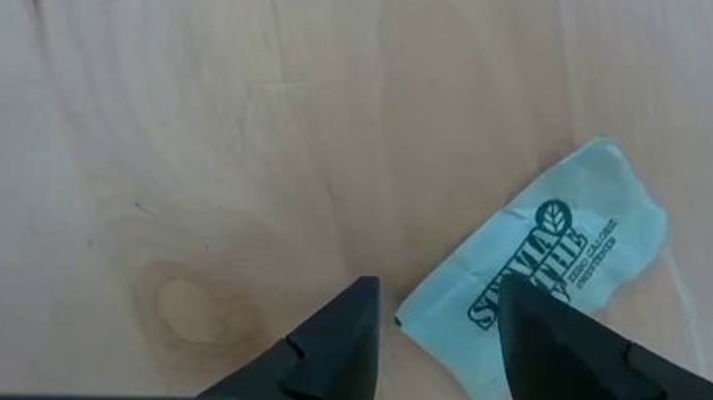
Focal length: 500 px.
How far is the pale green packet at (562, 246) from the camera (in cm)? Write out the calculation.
Physical span ≈ 6.3 cm
Opposite edges: (440, 361), (636, 177)
Span in pixels = √((636 - 440)² + (361 - 177)²) = 269 px
Depth = focal length · physical span / span in pixels = 500 · 6.3 / 269 = 11.7 cm
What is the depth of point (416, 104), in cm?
11.3
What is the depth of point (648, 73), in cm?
11.9
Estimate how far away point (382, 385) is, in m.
0.120
